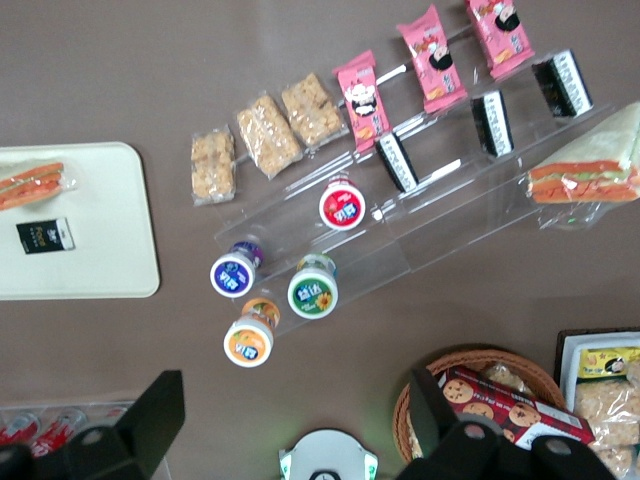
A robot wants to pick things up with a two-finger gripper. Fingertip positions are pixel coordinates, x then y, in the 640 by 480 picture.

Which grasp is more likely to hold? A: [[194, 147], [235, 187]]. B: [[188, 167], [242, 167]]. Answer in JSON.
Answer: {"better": "B", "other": "finger_hits_object"}

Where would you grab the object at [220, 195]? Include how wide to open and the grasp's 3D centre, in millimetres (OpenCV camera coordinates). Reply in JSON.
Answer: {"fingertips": [[187, 170], [243, 170]], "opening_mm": 88, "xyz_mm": [-169, -109, 597]}

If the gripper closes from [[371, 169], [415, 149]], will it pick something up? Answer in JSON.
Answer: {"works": true}

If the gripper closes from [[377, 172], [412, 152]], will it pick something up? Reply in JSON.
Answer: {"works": true}

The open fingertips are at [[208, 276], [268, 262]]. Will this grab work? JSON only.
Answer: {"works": true}

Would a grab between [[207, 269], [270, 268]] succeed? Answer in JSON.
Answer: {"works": true}

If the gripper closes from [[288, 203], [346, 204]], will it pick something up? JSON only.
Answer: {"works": false, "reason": "finger_hits_object"}

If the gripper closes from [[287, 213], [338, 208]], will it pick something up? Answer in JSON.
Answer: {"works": false, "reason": "finger_hits_object"}

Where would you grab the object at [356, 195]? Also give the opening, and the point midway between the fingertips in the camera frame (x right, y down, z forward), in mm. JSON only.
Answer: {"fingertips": [[313, 203], [372, 204]], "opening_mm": 74, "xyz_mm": [23, -47, 486]}

